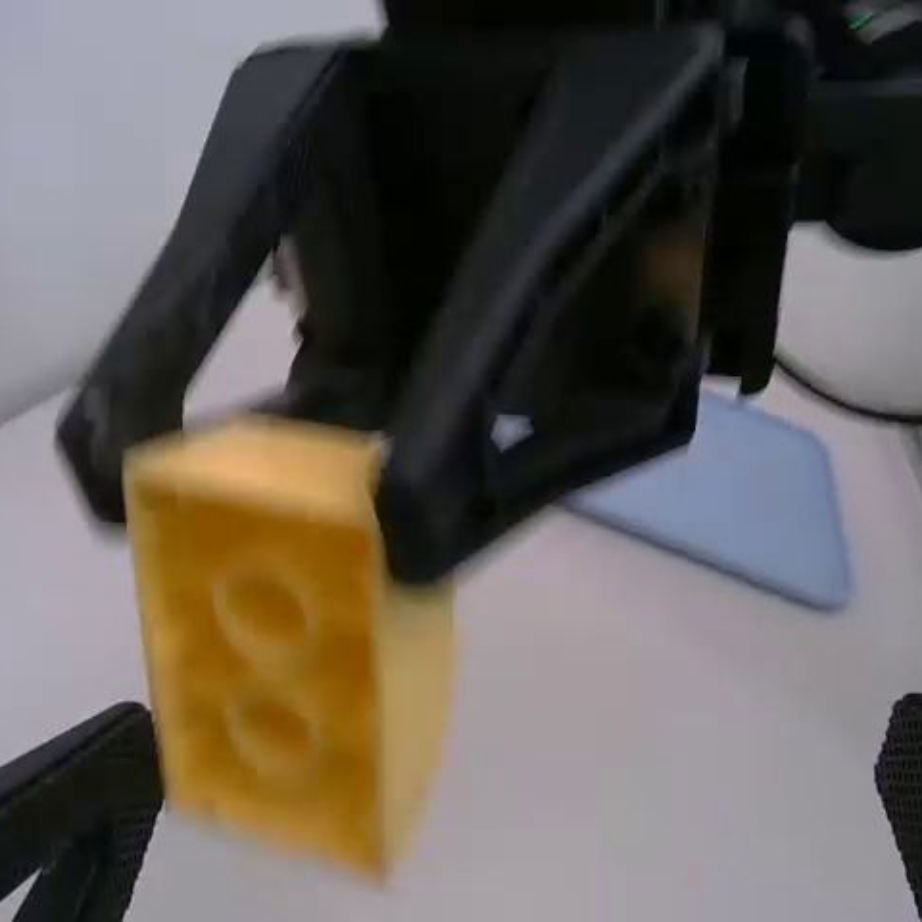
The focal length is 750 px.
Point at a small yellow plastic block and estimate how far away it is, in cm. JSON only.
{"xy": [273, 634], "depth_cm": 7.6}
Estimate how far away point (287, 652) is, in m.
0.075
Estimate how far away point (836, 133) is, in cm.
17.6
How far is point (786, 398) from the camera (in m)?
0.851
